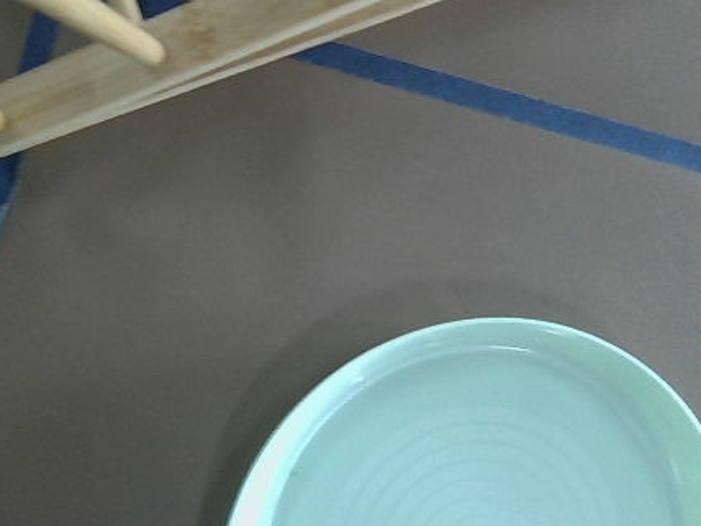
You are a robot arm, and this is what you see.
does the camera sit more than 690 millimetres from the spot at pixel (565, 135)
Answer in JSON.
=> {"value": false}
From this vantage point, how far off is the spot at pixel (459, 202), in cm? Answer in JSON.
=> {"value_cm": 29.9}
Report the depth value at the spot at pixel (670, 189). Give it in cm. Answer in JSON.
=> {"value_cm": 30.8}
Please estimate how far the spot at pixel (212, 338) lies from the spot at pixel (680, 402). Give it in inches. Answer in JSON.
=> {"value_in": 7.1}
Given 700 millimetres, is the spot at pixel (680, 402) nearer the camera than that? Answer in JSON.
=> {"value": true}
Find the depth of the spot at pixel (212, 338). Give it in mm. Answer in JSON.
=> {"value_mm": 290}
